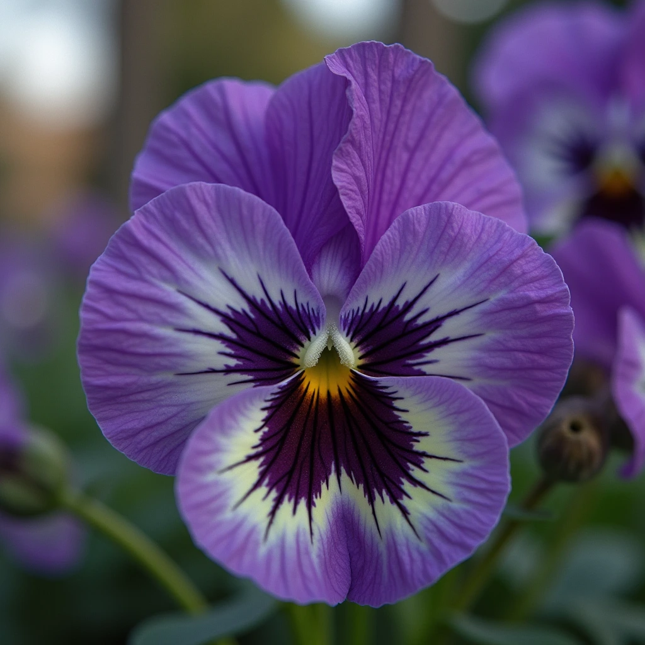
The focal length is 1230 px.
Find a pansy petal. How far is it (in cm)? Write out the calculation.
Pixel: (344, 485)
Edge pixels: (179, 499), (506, 473)
Size in pixels = sqrt((506 - 179)^2 + (499 - 473)^2) = 328 px
Actual size ≈ 3.6 cm
Depth = focal length * actual size / size in pixels = 1230 * 3.6 / 328 = 13.5 cm
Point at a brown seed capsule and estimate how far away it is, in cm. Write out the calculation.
Pixel: (573, 440)
Edge pixels: (563, 480), (584, 397)
Size in pixels = sqrt((584 - 563)^2 + (480 - 397)^2) = 86 px
Actual size ≈ 1.1 cm
Depth = focal length * actual size / size in pixels = 1230 * 1.1 / 86 = 15.7 cm
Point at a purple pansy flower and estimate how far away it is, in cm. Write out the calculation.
Pixel: (326, 325)
Edge pixels: (307, 70), (346, 596)
Size in pixels = sqrt((346 - 307)^2 + (596 - 70)^2) = 527 px
Actual size ≈ 5.9 cm
Depth = focal length * actual size / size in pixels = 1230 * 5.9 / 527 = 13.8 cm
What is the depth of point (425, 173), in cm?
15.1
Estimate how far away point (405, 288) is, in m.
0.140
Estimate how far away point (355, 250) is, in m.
0.146
